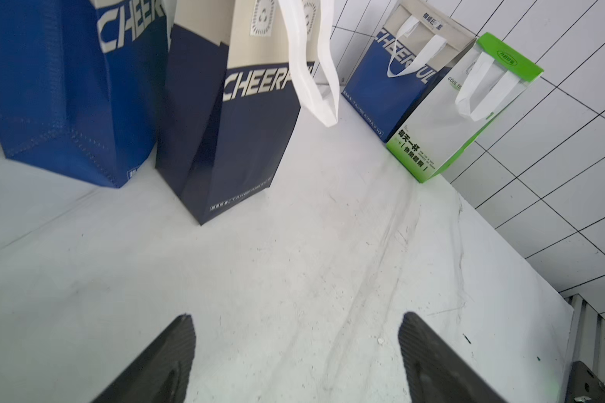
Operator: fingers -> the takeout bag located at (61, 9): lateral, vertical, depth (centimeters)? Answer in a sentence.
Robot: The displacement from the fingertips to the takeout bag located at (61, 9) in the end-effector frame is 16.0 cm to the left, 10.4 cm up and 15.2 cm forward.
